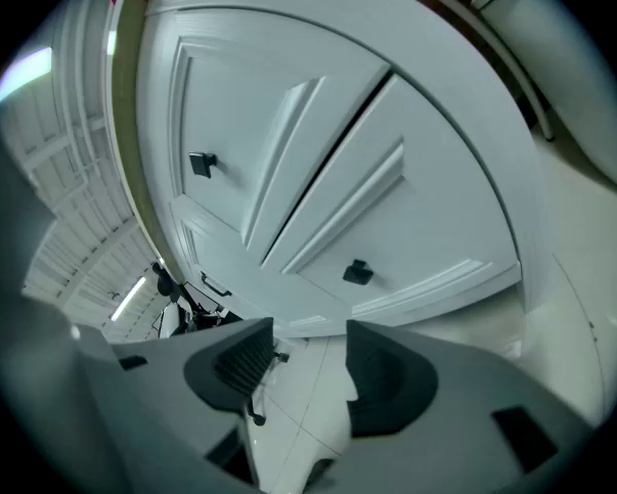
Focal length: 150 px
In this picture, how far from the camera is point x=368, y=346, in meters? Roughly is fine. 0.07 m
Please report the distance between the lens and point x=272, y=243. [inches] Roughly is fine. 8 in
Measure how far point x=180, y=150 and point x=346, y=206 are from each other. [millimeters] 206 mm
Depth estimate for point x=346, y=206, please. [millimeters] 118 mm
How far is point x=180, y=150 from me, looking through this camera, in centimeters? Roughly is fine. 14 cm
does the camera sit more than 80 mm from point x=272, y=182 Yes
